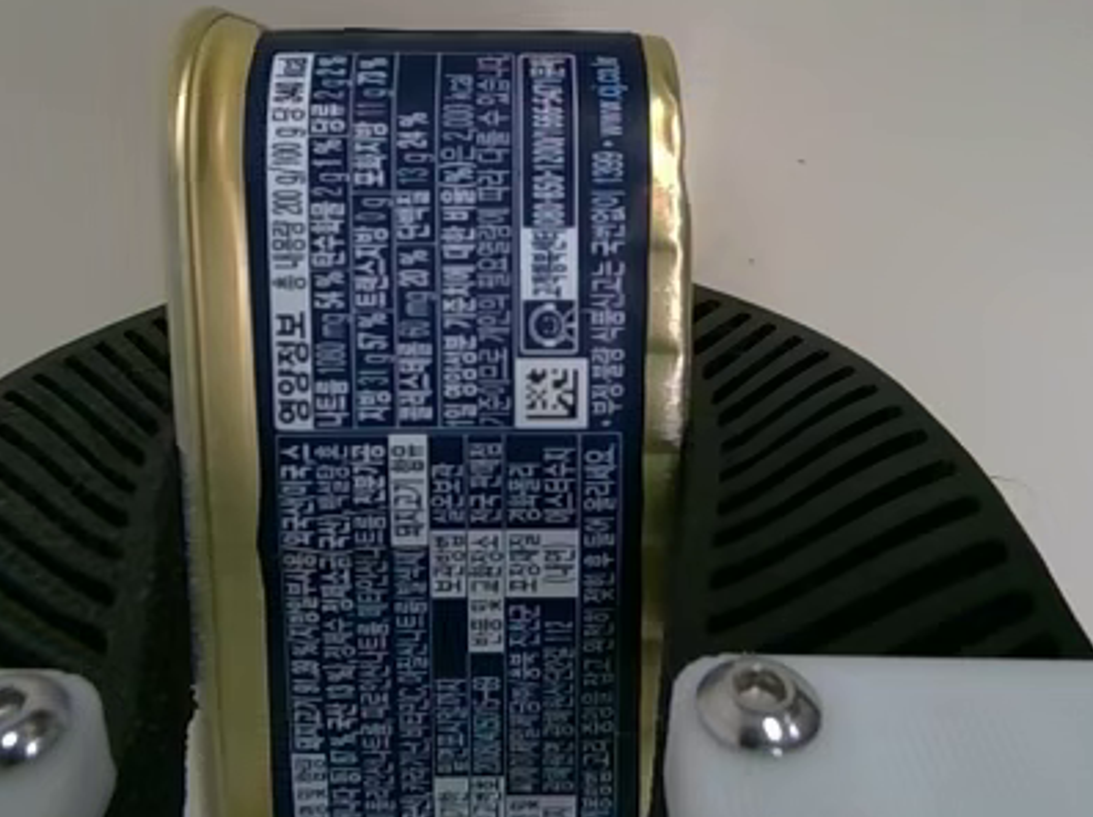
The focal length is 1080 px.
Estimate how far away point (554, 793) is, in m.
0.106
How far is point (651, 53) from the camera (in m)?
0.100
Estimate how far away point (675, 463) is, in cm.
10.2
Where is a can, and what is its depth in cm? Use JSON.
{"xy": [450, 480], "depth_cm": 10.0}
